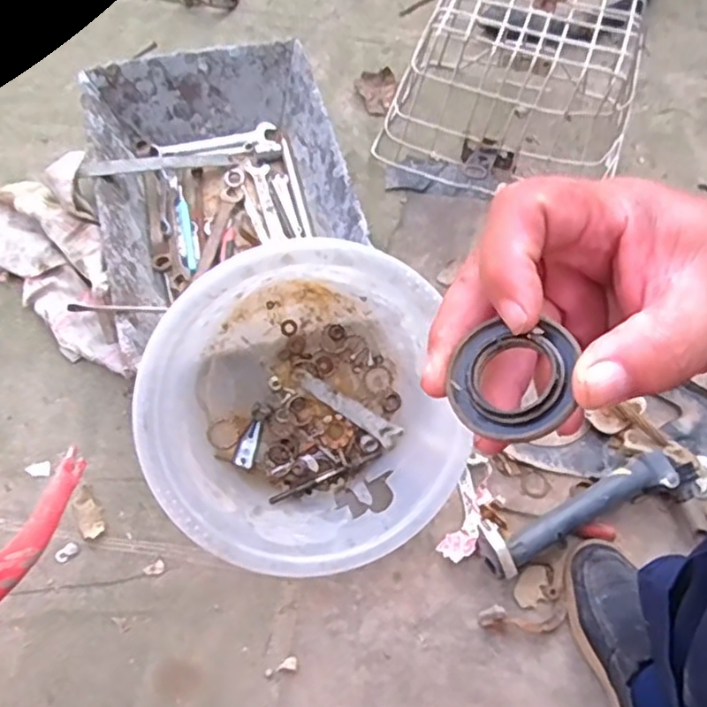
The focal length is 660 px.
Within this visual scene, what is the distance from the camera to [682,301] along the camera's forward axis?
0.21 meters

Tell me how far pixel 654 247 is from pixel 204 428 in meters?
0.59

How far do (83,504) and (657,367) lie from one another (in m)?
0.70

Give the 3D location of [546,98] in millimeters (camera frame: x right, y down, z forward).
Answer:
(312, -412, 1070)

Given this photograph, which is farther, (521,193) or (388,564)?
(388,564)

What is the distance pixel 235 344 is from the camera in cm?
73.1

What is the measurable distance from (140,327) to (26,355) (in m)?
0.17

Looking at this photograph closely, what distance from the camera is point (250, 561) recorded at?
2.230 ft

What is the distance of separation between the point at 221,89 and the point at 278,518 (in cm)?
60.1

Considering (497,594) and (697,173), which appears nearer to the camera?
(497,594)

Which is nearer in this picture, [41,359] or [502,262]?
[502,262]

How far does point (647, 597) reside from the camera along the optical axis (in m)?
0.58

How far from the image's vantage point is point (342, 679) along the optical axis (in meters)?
0.69

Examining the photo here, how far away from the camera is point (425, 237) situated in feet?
3.06

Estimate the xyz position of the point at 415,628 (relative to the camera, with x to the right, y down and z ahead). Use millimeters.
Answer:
(68, 299, 720)

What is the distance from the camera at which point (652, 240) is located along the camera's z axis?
22.6cm

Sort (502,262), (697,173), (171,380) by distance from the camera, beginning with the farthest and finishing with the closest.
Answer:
1. (697,173)
2. (171,380)
3. (502,262)

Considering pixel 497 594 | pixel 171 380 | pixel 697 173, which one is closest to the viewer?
pixel 171 380

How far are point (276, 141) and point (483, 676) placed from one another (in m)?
0.75

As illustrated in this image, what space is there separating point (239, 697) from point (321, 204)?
60.0cm

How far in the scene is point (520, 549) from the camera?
0.71 meters

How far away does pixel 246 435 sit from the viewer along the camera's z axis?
29.53 inches

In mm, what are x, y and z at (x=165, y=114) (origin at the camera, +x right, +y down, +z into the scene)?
(-263, -335, 928)
